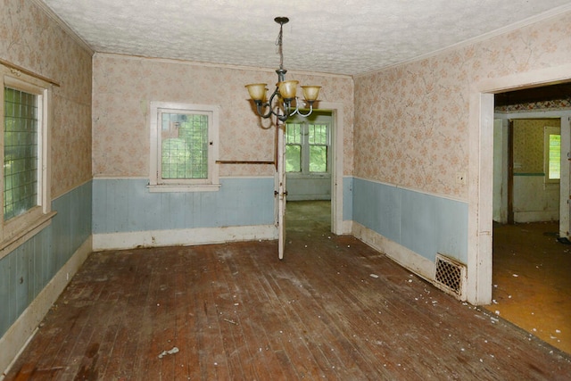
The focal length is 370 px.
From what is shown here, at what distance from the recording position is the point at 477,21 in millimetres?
3096

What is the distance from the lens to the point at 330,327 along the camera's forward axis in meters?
3.00

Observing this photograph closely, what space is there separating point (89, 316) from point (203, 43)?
2978 mm

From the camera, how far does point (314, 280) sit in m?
4.05

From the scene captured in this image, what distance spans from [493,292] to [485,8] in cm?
269

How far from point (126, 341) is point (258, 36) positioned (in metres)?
3.04

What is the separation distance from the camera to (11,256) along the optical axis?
2.46m

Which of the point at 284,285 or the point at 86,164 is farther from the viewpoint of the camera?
the point at 86,164

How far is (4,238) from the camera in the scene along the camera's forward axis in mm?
2361

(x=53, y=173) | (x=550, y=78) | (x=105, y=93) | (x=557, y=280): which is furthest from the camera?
(x=105, y=93)

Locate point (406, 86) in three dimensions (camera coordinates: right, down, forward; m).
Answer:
(1.52, -1.31, 4.62)

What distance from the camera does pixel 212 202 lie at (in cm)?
550

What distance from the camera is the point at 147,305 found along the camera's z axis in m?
3.36

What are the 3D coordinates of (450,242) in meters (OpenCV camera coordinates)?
(1.72, 0.54, 3.84)

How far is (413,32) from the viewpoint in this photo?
138 inches

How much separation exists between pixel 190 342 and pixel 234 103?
366cm

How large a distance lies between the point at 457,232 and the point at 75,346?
11.5 ft

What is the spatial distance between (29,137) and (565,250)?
262 inches

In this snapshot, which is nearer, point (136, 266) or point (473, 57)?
point (473, 57)

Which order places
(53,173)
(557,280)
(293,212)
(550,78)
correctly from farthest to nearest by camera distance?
(293,212), (557,280), (53,173), (550,78)

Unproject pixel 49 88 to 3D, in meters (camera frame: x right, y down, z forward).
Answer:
(-2.03, -0.87, 3.16)

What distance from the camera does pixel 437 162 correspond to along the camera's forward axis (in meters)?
4.04
